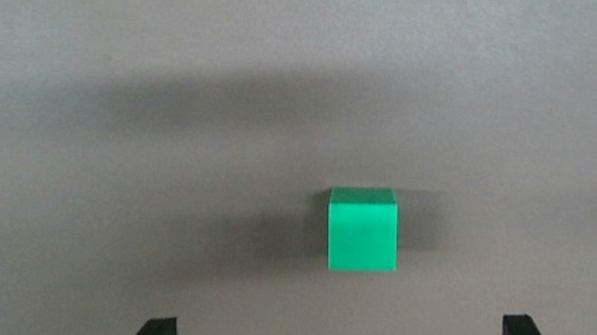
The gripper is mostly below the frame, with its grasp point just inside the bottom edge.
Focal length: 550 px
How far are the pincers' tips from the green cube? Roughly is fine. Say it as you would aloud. Twelve centimetres.
